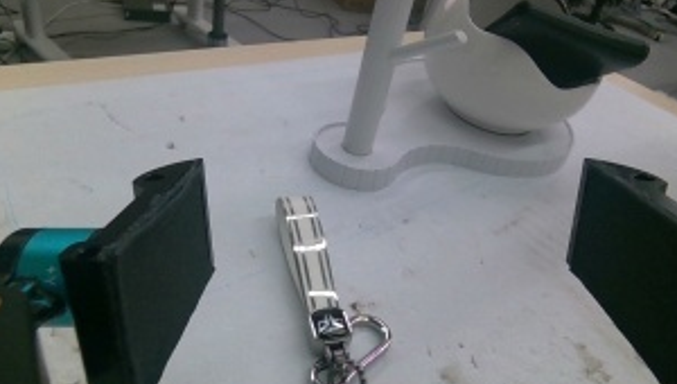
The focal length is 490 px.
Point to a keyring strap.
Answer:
(308, 251)

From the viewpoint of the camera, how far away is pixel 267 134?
1.096ft

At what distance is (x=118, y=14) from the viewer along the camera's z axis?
6.419 feet

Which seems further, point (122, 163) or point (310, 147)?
point (310, 147)

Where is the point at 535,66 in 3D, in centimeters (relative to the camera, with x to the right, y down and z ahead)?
(12.8, -8.1, 31.2)

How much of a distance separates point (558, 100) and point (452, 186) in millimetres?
93

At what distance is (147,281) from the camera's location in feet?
0.25

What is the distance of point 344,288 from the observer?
0.24 meters

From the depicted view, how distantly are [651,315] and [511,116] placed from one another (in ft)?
0.94

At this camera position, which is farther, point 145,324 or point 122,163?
point 122,163

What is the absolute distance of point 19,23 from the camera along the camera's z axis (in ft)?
5.14

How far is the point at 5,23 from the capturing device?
5.269 feet

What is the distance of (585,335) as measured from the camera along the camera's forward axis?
246 mm

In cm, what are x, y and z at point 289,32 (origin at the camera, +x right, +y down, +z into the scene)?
(-21.4, -70.2, 215.3)

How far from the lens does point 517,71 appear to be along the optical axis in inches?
12.49

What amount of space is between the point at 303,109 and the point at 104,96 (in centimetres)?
13.7

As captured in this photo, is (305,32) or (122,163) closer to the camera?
(122,163)

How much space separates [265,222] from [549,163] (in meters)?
0.22
